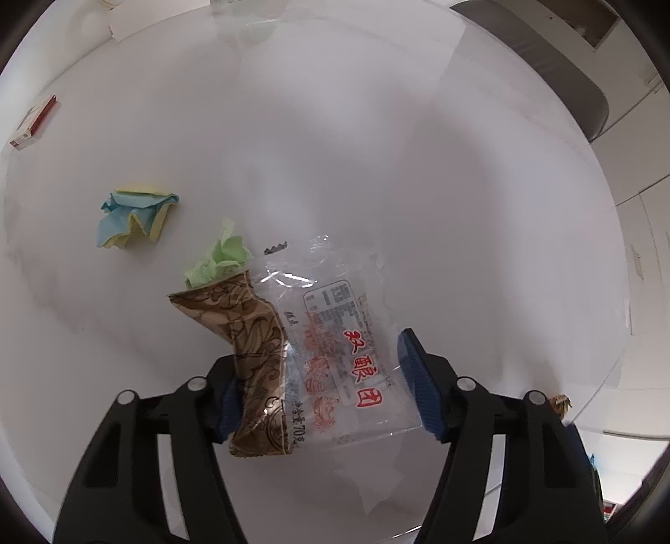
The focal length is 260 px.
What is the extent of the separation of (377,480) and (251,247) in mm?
153

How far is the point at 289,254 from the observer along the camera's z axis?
0.125 m

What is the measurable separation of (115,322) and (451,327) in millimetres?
203

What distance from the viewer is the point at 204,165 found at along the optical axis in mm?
141

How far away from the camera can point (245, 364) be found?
0.289 ft

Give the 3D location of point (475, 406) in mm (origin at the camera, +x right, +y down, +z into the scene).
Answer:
(45, 41, 62)

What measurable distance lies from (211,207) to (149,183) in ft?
0.190

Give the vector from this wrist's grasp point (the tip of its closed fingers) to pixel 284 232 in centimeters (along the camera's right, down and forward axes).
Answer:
(-2.4, -5.6, 0.6)

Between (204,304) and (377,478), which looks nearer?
(204,304)

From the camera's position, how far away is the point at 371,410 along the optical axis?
100 mm

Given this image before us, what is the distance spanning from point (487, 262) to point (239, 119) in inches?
7.71

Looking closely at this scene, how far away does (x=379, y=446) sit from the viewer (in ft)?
0.383

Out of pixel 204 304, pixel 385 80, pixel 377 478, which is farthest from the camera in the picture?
pixel 385 80

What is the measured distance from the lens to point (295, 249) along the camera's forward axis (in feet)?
0.417

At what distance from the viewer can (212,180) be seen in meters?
0.140

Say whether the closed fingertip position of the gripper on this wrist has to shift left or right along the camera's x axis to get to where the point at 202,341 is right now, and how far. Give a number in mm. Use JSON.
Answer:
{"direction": "left", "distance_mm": 67}

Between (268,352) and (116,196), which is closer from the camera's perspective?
(268,352)

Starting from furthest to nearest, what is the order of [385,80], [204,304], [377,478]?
[385,80] > [377,478] > [204,304]

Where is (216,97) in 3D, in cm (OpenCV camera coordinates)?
(-9.0, -13.9, 15.5)

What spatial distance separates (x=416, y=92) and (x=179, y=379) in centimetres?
27.3

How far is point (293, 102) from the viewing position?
6.25 inches

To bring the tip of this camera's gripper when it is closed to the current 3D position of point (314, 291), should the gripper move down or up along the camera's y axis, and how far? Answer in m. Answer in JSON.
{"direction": "up", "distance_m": 0.026}

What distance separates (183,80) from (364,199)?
20.7 centimetres

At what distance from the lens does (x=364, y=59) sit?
0.181 metres

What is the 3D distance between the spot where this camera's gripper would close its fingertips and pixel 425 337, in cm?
5.3

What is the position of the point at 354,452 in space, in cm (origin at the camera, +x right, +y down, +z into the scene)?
(1.4, 9.8, 11.5)

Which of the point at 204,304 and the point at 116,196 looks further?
the point at 116,196
